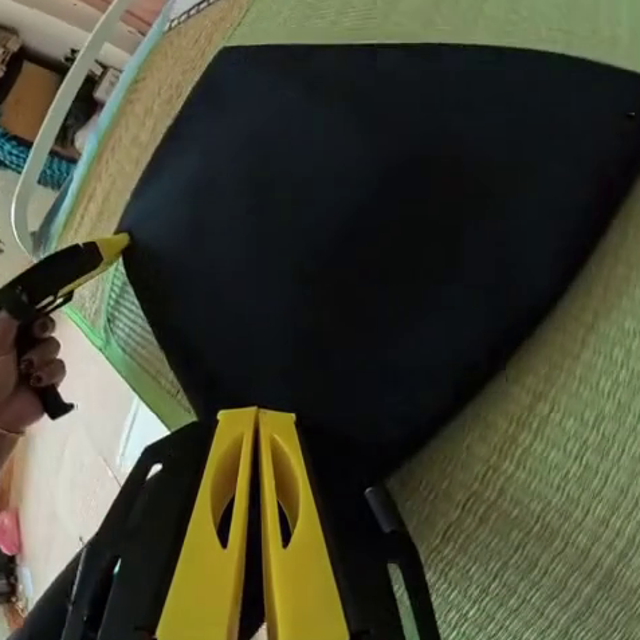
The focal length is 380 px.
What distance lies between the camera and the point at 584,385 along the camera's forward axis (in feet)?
0.520

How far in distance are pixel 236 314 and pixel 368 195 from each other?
0.117 m

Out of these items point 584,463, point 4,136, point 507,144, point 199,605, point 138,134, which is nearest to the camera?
point 199,605

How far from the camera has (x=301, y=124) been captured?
27.5 cm

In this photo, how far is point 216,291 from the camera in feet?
0.899

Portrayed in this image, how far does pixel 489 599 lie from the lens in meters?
0.141

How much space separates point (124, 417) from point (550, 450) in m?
1.729

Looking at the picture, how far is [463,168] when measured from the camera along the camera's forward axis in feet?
0.689

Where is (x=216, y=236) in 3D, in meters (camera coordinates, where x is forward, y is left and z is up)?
(0.288, 0.077, 0.067)

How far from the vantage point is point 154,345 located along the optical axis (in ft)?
1.100

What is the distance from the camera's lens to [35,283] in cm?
26.4

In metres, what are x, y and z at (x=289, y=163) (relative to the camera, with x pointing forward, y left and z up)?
(0.270, 0.019, 0.115)

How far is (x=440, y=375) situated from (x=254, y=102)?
0.270m

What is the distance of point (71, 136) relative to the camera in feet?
5.855

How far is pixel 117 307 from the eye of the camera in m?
0.397

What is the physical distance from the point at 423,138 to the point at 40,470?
2920 millimetres

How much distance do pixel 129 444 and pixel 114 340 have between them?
51.85 inches

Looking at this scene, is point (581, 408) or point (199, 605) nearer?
point (199, 605)

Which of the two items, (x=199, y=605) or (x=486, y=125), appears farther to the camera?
(x=486, y=125)

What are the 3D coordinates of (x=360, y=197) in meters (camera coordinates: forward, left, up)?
(0.236, -0.026, 0.076)

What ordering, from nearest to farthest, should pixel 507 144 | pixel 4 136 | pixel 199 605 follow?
pixel 199 605, pixel 507 144, pixel 4 136

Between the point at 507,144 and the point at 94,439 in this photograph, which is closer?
the point at 507,144

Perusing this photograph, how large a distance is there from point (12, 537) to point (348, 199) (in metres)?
3.625
